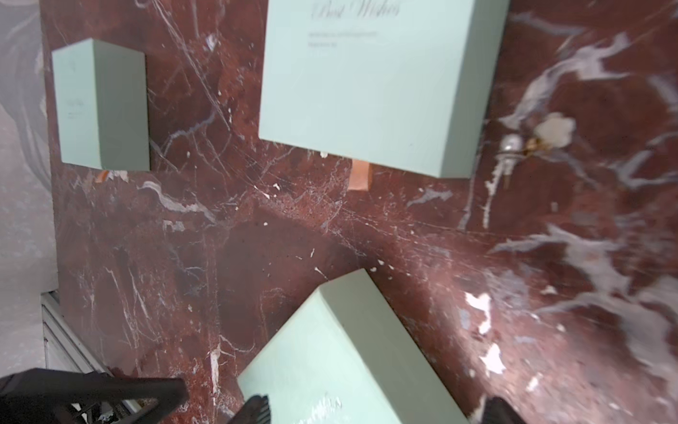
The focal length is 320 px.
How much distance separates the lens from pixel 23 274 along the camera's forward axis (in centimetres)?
56.3

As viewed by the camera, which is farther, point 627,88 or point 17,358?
point 17,358

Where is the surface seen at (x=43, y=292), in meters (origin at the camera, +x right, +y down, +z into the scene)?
(-0.481, 0.125, 0.585)

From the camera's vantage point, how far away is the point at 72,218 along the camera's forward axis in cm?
45.3

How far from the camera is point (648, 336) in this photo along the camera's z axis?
98 mm

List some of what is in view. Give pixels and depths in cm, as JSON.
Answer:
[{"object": "earrings", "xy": [539, 135], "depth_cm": 11.4}]

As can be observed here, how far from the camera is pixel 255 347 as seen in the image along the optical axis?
236mm

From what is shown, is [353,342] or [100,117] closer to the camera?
[353,342]

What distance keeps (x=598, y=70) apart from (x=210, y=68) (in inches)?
9.00

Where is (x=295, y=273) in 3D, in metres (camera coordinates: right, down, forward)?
(-0.026, 0.036, 0.204)

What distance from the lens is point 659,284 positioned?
96 mm

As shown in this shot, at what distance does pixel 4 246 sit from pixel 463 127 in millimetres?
696

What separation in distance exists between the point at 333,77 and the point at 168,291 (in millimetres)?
261

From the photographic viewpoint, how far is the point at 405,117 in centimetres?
11.0

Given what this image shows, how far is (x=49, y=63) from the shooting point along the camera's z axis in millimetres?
445

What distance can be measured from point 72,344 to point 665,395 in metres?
0.651

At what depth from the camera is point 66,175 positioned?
450mm

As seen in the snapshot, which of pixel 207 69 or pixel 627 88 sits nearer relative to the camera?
pixel 627 88
